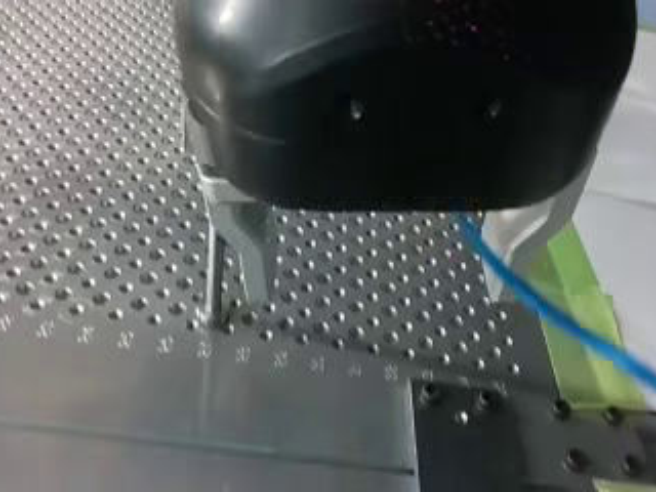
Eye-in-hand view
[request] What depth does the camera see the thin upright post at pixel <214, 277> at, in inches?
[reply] I'd estimate 12.6in.
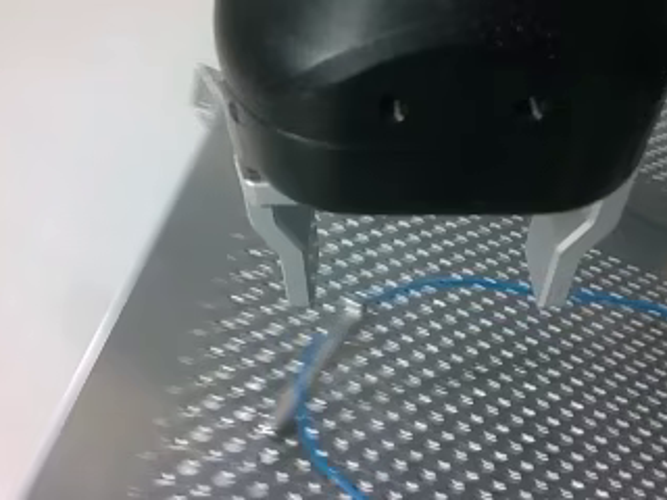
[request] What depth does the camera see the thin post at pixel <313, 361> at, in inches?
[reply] I'd estimate 11.9in.
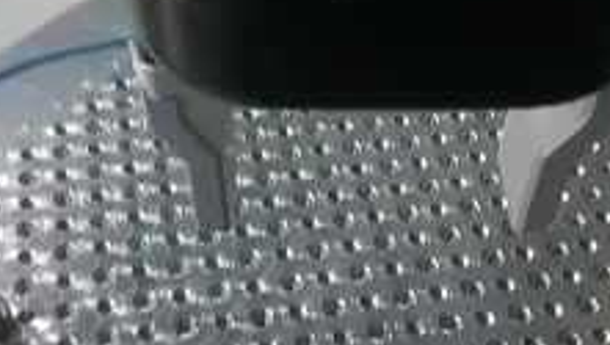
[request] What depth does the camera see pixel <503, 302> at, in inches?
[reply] I'd estimate 12.9in.
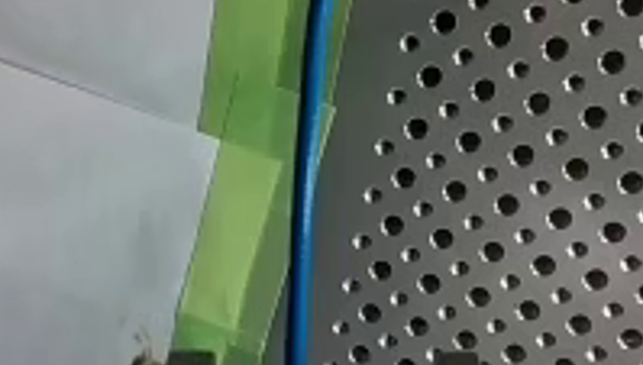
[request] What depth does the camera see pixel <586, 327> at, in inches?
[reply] I'd estimate 15.0in.
